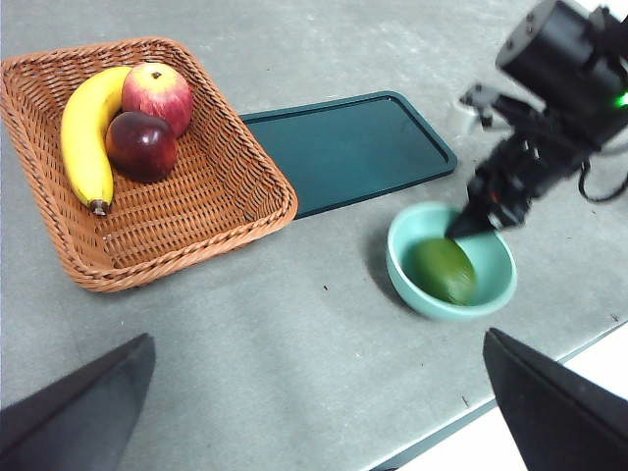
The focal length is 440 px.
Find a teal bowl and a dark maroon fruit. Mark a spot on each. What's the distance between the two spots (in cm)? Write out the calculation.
Teal bowl: pixel (496, 287), depth ≈ 43.4 cm
Dark maroon fruit: pixel (139, 141), depth ≈ 40.4 cm
Offset across the image ≈ 36.0 cm
Depth offset = 43.4 - 40.4 = 3.0 cm
Distance = sqrt(offset across the image^2 + depth offset^2) = sqrt(36.0^2 + 3.0^2) = 36.1 cm
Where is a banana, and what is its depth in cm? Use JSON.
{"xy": [84, 131], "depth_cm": 41.2}
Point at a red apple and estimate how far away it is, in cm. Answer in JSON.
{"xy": [158, 90], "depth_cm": 43.1}
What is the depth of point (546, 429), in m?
0.093
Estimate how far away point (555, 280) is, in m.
0.501
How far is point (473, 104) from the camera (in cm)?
38.6
